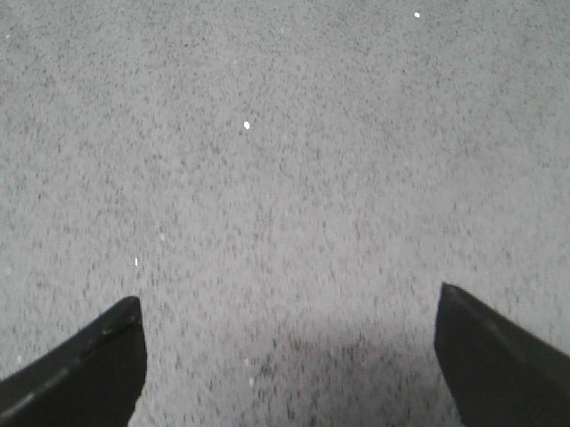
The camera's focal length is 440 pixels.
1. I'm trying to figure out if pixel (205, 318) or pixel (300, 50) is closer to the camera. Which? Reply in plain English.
When pixel (205, 318) and pixel (300, 50) are compared by distance to the camera, the closer is pixel (205, 318).
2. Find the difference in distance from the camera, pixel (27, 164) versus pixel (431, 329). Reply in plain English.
The depth offset of pixel (27, 164) relative to pixel (431, 329) is 2.4 inches.
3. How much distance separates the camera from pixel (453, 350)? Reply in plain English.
The camera sees pixel (453, 350) at a depth of 4.1 inches.
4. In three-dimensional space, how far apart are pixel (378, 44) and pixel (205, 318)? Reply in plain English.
distance from pixel (378, 44) to pixel (205, 318) is roughly 11.2 inches
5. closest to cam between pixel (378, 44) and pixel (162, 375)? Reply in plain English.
Comparing pixel (378, 44) with pixel (162, 375), the nearer to the camera is pixel (162, 375).
